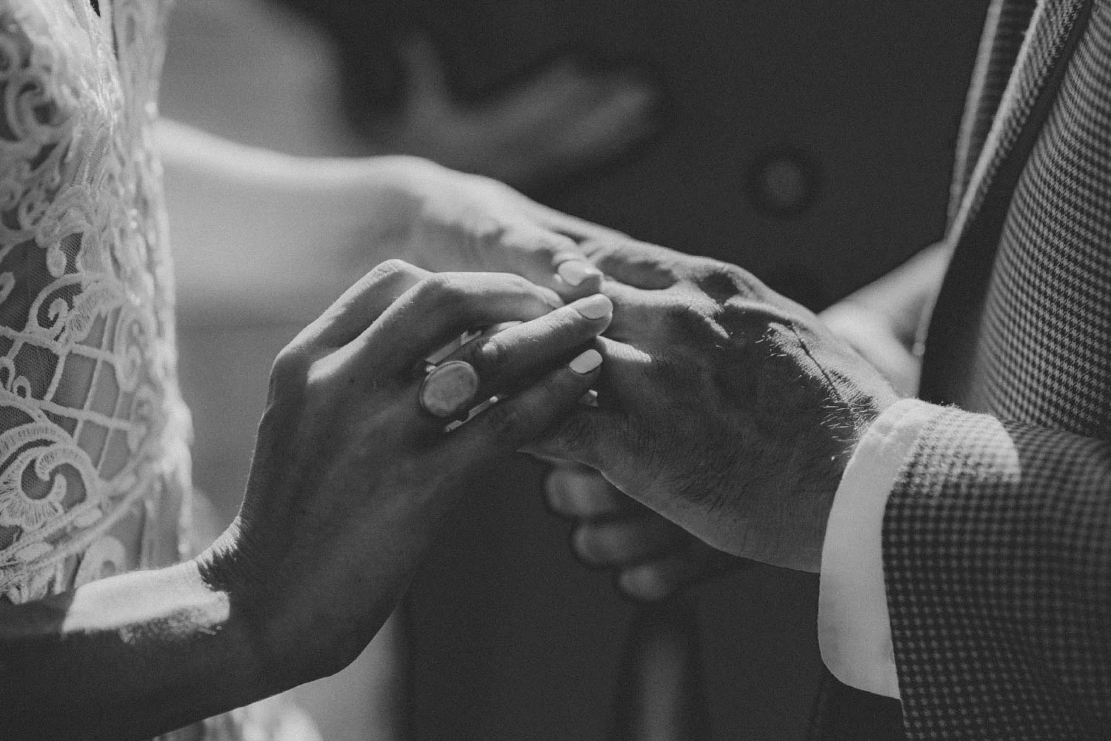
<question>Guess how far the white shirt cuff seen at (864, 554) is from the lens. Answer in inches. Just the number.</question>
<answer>15.3</answer>
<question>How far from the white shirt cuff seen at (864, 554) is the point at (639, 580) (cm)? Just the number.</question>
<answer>17.8</answer>
